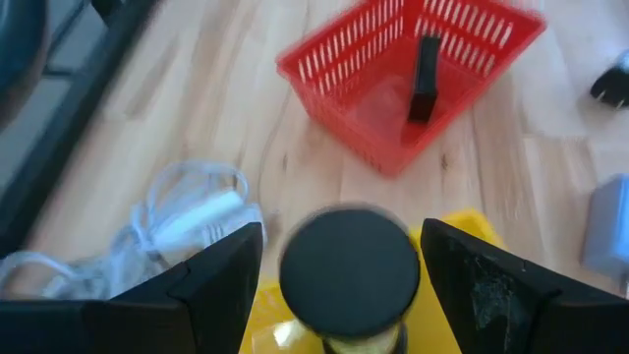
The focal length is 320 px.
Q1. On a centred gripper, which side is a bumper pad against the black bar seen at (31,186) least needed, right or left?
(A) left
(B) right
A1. (B) right

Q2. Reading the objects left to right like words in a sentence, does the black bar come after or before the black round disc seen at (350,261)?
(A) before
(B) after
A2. (A) before

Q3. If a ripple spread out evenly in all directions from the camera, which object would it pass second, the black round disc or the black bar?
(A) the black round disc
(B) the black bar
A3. (B) the black bar

